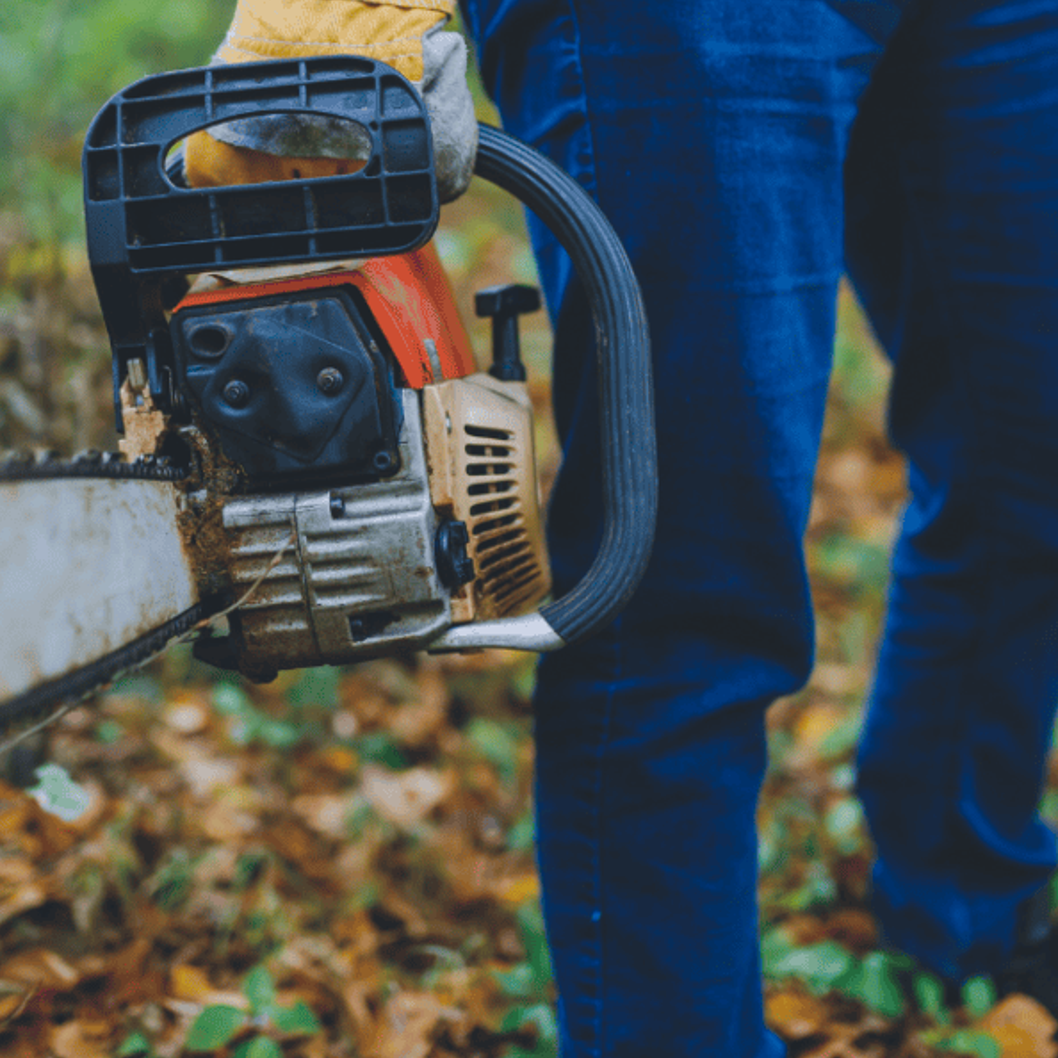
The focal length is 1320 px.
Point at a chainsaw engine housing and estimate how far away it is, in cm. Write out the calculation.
Pixel: (348, 462)
Endpoints: (246, 276), (440, 633)
Size in pixels = √((440 - 246)² + (633 - 276)²) = 406 px
Real size ≈ 18.9 cm
Distance from the camera = focal length × real size / size in pixels = 1320 × 18.9 / 406 = 61.4 cm
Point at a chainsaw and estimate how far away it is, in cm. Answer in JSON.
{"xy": [214, 465], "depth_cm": 62.4}
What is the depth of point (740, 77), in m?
0.657
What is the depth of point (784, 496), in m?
0.691
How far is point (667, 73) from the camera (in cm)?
65.3
